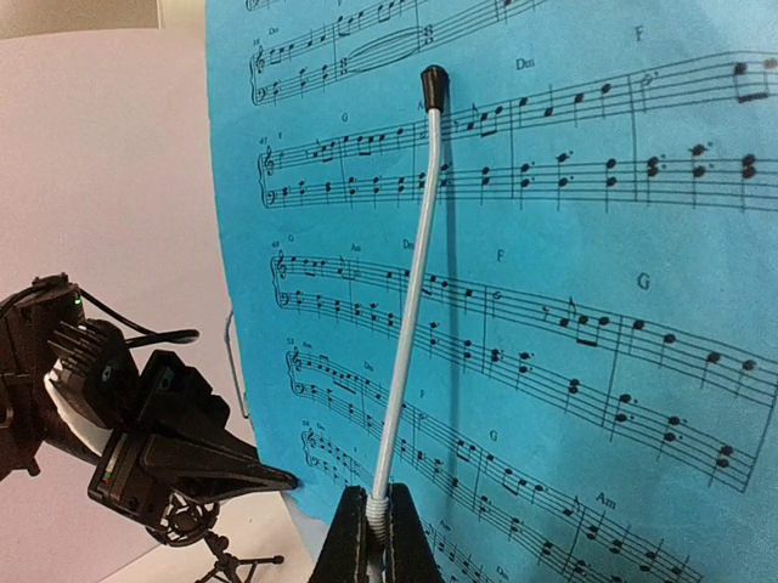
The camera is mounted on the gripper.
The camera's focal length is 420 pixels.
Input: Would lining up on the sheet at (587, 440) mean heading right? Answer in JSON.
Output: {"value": true}
